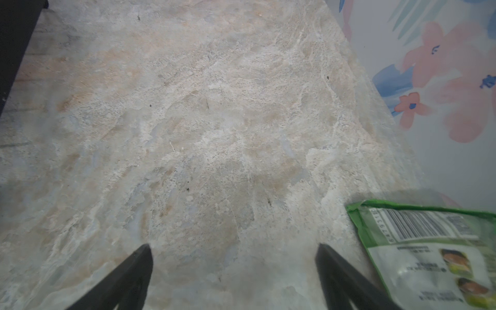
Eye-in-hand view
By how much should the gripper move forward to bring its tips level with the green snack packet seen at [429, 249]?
0.024m
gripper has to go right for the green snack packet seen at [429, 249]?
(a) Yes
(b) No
a
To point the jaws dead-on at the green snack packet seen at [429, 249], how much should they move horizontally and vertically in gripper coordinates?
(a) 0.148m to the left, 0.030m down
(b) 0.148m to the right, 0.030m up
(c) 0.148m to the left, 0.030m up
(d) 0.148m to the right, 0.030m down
d
